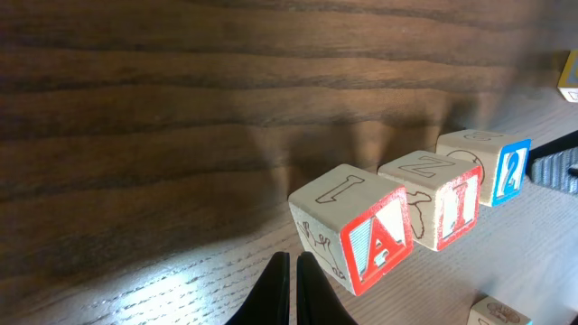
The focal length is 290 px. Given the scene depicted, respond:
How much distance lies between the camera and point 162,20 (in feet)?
0.249

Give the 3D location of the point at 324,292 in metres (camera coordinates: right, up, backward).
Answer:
(0.008, -0.029, -0.067)

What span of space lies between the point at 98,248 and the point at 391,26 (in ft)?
0.420

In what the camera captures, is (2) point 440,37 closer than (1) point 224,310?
No

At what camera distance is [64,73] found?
0.224 feet

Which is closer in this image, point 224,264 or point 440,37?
point 224,264

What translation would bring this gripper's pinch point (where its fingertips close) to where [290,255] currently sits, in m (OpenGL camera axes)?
(0.001, -0.004, -0.023)

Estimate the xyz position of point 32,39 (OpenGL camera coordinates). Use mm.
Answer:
(-57, 27, -64)

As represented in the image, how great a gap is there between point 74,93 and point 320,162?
0.079 meters

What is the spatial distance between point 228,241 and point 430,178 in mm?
79

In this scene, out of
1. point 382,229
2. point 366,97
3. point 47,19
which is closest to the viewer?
point 47,19

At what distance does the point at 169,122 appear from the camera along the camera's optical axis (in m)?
0.083

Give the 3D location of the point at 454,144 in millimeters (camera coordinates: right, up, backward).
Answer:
(79, 9, -141)

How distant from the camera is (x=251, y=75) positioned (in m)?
0.092

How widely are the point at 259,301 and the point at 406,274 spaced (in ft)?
0.434

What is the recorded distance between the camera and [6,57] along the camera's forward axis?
2.48 inches

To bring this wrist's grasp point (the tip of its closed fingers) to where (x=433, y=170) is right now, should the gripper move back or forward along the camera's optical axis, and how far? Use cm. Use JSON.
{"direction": "forward", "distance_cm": 2.4}

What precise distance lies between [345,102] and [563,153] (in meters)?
0.119

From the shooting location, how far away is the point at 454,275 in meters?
0.200

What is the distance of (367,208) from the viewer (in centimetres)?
9.0

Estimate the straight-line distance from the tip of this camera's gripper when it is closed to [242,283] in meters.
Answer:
0.025

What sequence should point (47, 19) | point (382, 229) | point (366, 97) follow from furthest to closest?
point (366, 97) → point (382, 229) → point (47, 19)

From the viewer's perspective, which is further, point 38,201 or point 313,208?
point 313,208

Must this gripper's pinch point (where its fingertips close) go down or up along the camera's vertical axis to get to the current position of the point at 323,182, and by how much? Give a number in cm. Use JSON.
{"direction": "up", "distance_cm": 2.6}

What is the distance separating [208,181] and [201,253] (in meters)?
0.025

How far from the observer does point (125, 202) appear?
82mm

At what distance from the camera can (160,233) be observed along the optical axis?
0.089 metres
